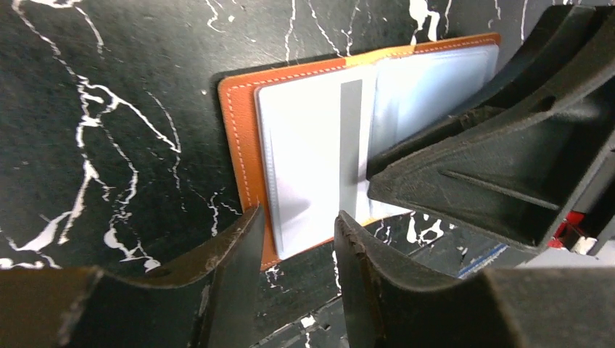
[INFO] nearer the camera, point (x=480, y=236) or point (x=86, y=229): point (x=86, y=229)
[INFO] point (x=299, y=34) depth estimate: 132 mm
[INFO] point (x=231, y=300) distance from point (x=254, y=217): 47 mm
